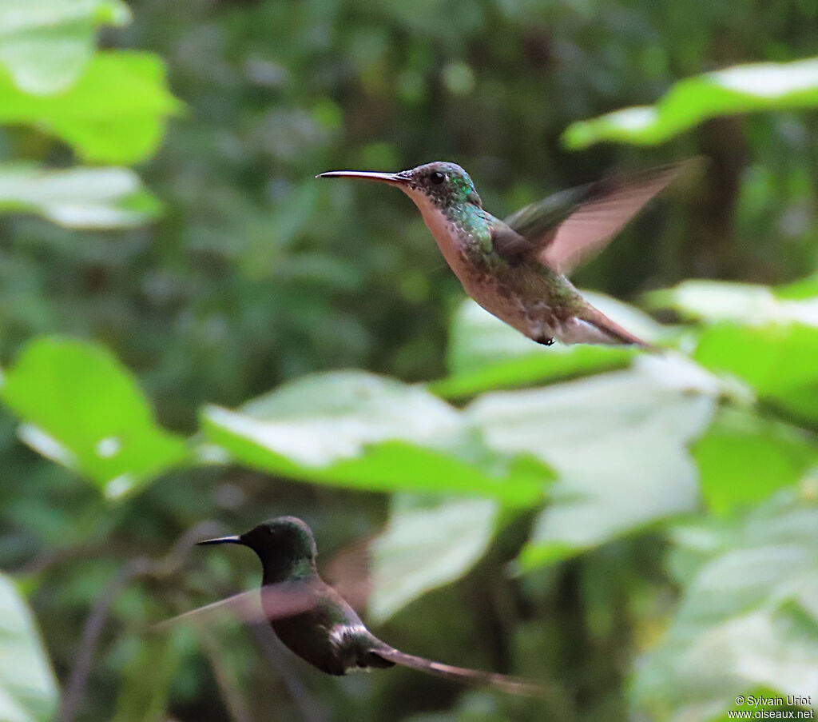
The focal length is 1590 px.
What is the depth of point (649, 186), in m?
0.438
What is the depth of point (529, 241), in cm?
43.2
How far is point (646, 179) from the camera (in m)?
0.435
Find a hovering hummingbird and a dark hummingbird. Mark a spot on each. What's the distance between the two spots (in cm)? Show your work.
Hovering hummingbird: pixel (324, 612), depth ≈ 41.5 cm
Dark hummingbird: pixel (530, 244), depth ≈ 43.2 cm
Difference across the image ≈ 11.2 cm
Depth difference = 43.2 − 41.5 = 1.7 cm
Distance = √(difference across the image² + depth difference²) = √(11.2² + 1.7²) = 11.3 cm
